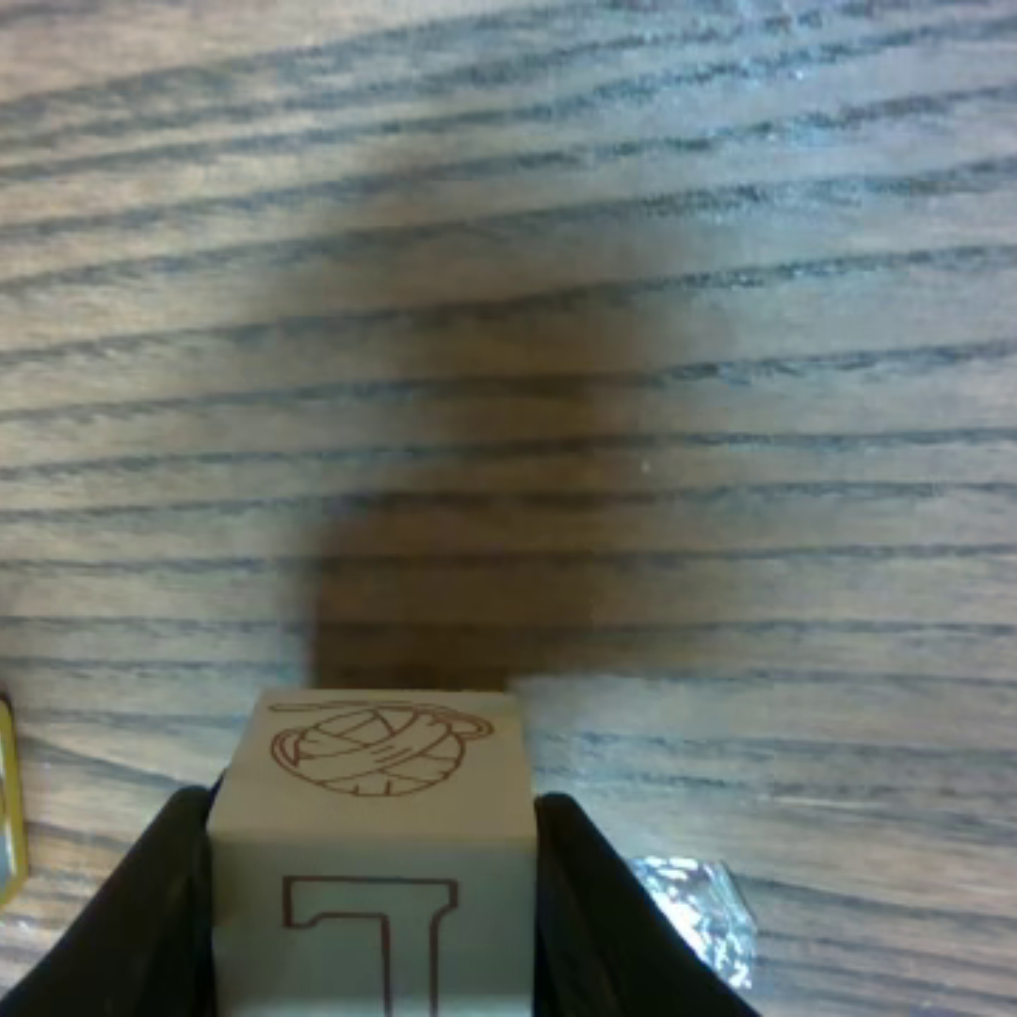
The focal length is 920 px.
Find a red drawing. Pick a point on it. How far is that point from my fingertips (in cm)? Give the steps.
Where the fingertips would meet: pixel (402, 841), depth ≈ 9.5 cm
Red drawing: pixel (385, 750), depth ≈ 9.5 cm
Ahead = object depth - fingertip depth = 9.5 - 9.5 = 0.0 cm
Right of the fingertips ≈ -0.2 cm
Down from the fingertips ≈ -1.0 cm
Distance = √(ahead² + right² + down²) = √(0.0² + (-0.2)² + (-1.0)²) = 1.0 cm
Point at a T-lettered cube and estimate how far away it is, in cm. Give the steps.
Location: (371, 815)
Opposite edges: (213, 854), (535, 854)
Size in pixels = 535 - 213 = 322 px
Real size ≈ 2.8 cm
Distance from the camera = focal length · real size / size in pixels = 920 · 2.8 / 322 = 8.0 cm
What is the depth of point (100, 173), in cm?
11.3
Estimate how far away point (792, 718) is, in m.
0.113
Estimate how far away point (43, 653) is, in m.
0.128
